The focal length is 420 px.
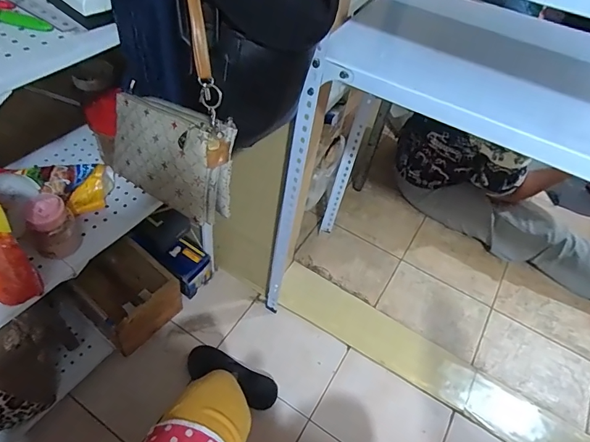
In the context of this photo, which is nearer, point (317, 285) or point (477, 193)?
point (317, 285)

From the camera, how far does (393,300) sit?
52.82 inches

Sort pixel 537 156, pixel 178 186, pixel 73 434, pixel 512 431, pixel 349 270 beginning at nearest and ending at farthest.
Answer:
pixel 178 186
pixel 537 156
pixel 73 434
pixel 512 431
pixel 349 270

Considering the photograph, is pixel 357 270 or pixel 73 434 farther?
pixel 357 270

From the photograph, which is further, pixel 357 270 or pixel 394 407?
pixel 357 270

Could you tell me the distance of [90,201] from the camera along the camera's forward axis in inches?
30.42

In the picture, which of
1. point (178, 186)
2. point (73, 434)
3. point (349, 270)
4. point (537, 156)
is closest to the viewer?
point (178, 186)

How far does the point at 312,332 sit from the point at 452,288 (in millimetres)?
491

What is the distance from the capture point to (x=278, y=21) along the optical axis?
50.5 cm

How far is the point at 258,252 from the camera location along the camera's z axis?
1354mm

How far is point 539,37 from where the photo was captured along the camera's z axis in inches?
34.00

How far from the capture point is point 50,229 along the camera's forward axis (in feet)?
2.217

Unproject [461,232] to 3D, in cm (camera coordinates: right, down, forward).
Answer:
(58.3, 4.2, 153.9)

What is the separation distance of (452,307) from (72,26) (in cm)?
123.8

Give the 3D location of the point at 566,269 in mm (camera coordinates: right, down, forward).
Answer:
(837, 152, 1382)

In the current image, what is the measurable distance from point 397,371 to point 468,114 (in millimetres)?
769

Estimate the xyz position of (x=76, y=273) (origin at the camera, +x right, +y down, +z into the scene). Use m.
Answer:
(-0.408, 0.098, 0.744)

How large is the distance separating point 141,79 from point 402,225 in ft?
3.716

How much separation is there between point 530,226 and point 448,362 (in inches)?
20.29

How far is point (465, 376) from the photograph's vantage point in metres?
1.204

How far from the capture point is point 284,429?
1014mm

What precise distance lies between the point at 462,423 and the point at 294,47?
3.448 feet

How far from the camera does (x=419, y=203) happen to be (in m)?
1.540
